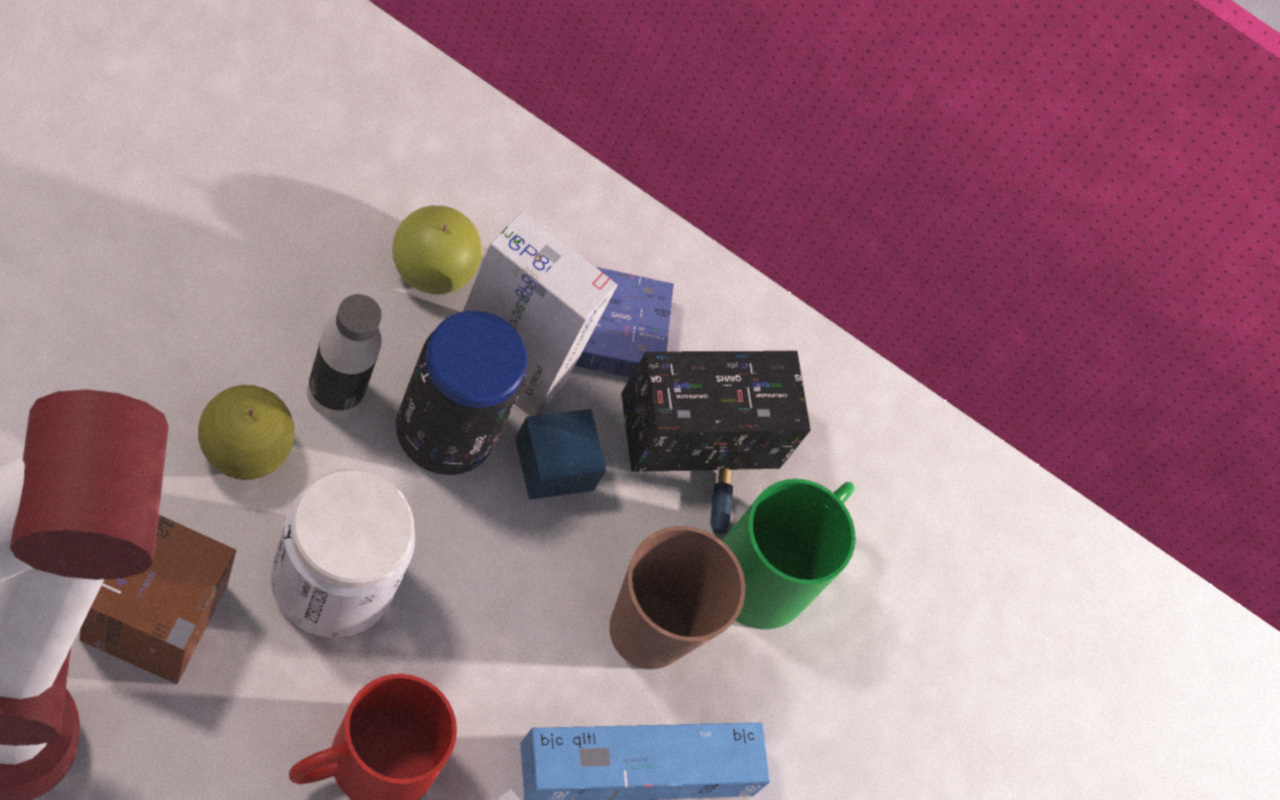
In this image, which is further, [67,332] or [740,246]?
[740,246]

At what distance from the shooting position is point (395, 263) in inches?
65.26

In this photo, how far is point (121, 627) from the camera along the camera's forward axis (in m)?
1.452

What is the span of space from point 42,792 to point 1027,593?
0.749 metres

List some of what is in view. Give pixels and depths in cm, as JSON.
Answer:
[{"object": "box", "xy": [714, 410], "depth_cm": 161.9}]

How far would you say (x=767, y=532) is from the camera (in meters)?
1.671

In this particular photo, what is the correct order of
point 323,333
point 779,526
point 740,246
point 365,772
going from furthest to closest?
point 740,246, point 779,526, point 323,333, point 365,772

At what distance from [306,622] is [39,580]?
1.384 ft

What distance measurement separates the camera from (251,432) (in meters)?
1.538

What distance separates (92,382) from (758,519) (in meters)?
0.497

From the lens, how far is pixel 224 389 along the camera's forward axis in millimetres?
1612

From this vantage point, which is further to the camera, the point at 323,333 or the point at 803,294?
the point at 803,294

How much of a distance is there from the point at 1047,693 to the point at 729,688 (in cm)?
25.3

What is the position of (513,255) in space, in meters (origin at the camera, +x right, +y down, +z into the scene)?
(-0.087, -0.100, 1.518)

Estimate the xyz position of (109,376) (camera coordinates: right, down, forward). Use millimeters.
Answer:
(-383, -17, 1593)

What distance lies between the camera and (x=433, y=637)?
157.4cm

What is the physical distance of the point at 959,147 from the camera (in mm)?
1799

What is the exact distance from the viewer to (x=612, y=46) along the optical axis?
1949 mm
